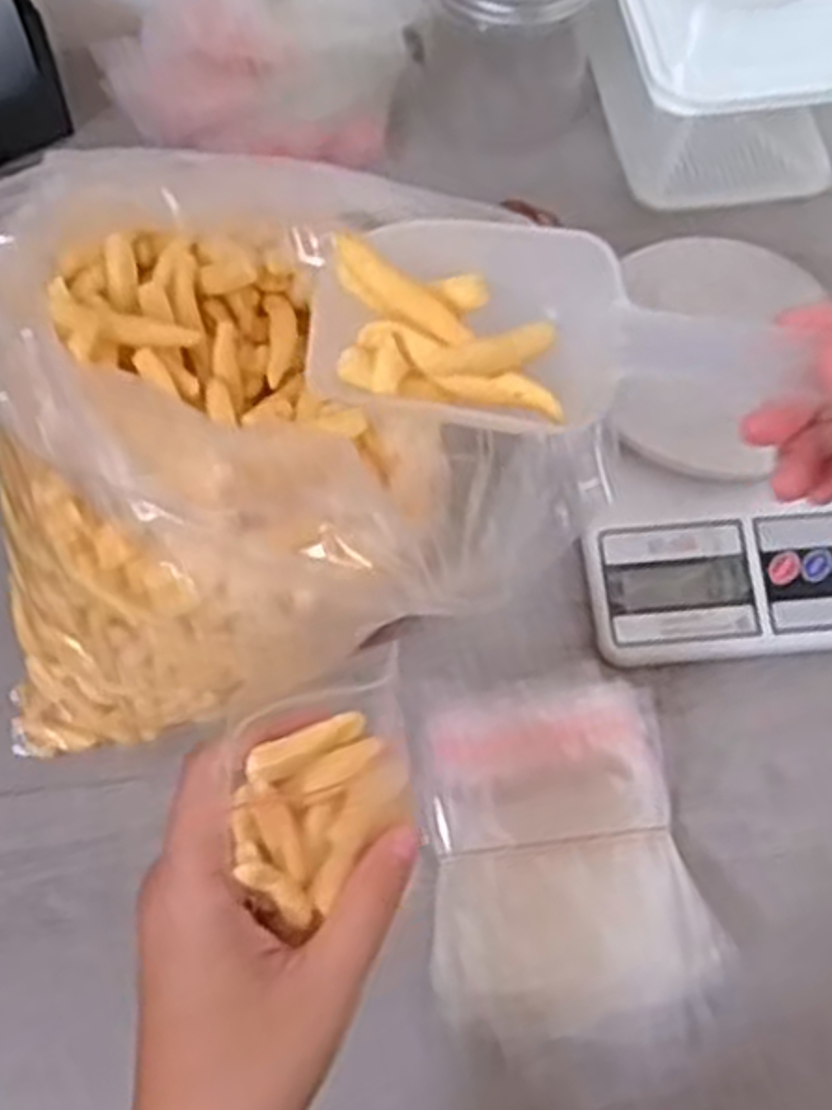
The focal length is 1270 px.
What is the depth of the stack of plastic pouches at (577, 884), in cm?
52.0
